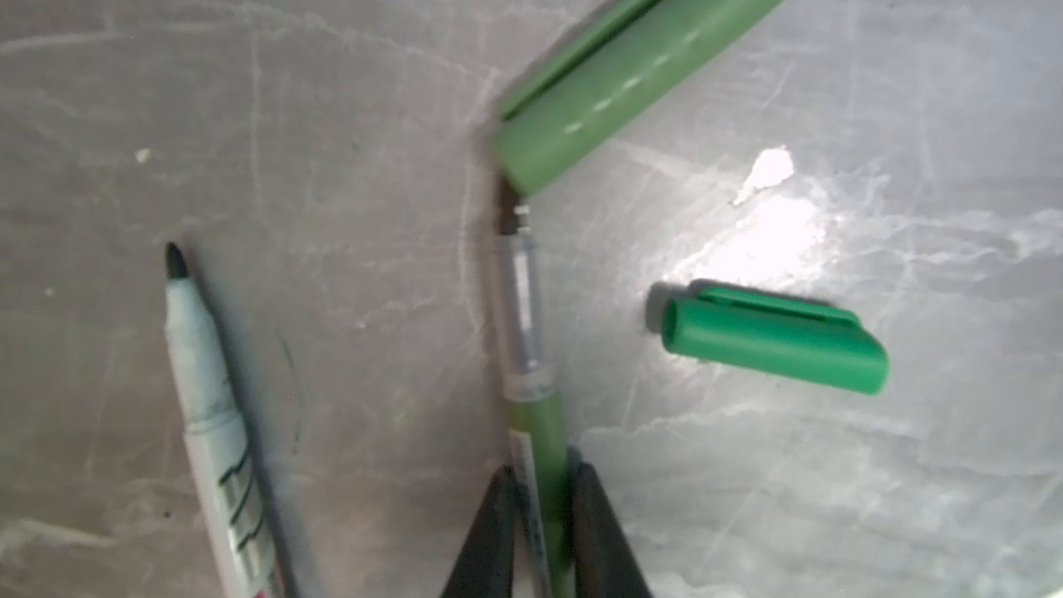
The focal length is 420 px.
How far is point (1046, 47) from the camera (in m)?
0.081
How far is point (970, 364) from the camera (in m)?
0.091
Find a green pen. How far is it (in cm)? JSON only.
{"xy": [530, 386], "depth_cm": 8.7}
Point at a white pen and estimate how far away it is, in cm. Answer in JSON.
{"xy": [218, 442], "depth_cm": 8.6}
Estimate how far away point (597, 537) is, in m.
0.072
